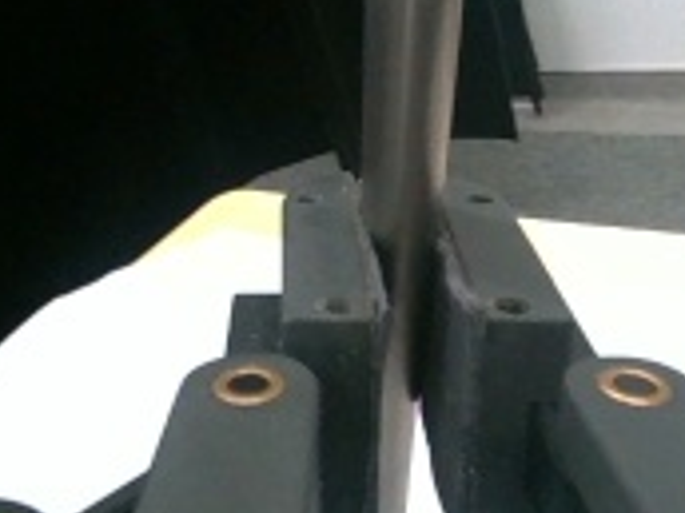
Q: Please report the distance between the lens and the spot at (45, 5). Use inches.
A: 52.5
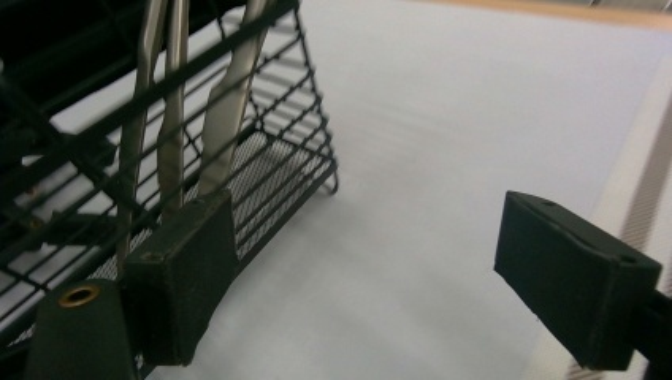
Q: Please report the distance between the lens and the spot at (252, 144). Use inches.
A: 10.9
